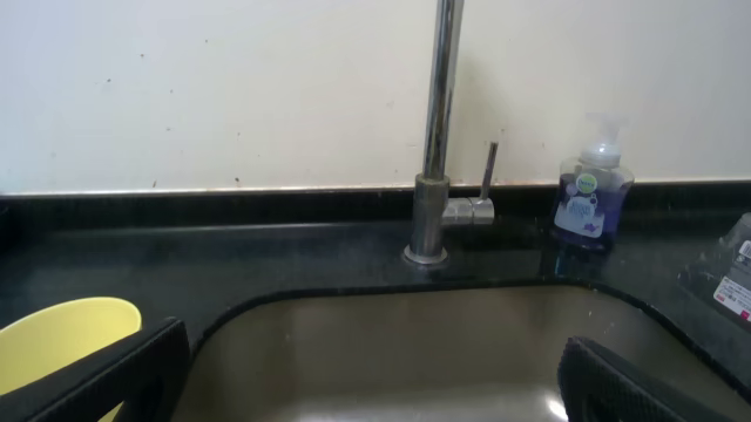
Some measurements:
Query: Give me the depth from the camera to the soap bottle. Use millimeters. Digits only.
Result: 450
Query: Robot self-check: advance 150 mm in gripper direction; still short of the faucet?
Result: Yes.
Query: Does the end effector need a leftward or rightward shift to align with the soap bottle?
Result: right
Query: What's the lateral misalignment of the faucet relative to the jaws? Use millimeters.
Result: right: 64
